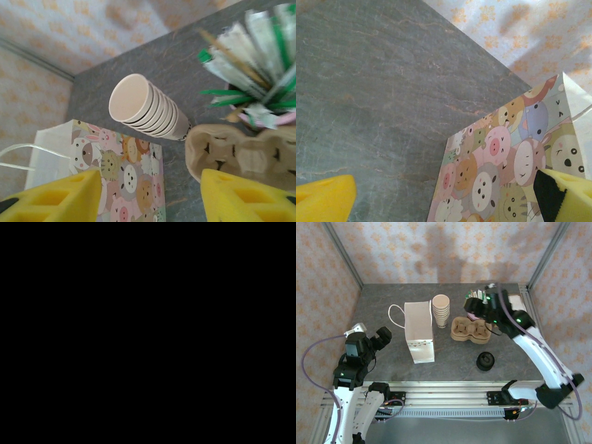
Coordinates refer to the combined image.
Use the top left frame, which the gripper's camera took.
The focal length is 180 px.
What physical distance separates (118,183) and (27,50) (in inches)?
28.18

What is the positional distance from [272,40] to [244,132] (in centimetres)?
21.8

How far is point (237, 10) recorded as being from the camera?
497 millimetres

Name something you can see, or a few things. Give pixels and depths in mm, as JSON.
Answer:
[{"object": "bag", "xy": [124, 180], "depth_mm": 331}, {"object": "cups", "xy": [152, 113], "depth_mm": 303}, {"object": "carrier", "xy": [231, 149], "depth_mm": 324}]

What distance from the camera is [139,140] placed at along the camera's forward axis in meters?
0.409

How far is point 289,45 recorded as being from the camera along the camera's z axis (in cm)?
21.7

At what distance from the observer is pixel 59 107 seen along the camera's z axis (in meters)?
0.836

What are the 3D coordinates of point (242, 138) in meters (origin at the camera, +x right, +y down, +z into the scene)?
(0.146, 0.046, 0.283)

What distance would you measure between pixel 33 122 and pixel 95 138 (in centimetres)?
57.3

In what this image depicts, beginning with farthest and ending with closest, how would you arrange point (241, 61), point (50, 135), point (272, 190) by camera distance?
point (50, 135) → point (241, 61) → point (272, 190)

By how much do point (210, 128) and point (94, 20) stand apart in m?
0.520

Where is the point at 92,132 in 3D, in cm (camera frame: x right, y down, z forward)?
(-9.6, 3.9, 30.2)

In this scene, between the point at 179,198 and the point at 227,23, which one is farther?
the point at 227,23

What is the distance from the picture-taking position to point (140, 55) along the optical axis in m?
0.664

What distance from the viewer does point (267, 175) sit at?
0.897 ft

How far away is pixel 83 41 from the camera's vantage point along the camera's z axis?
2.242 ft

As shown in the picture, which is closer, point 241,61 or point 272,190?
point 272,190

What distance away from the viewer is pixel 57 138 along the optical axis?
11.44 inches
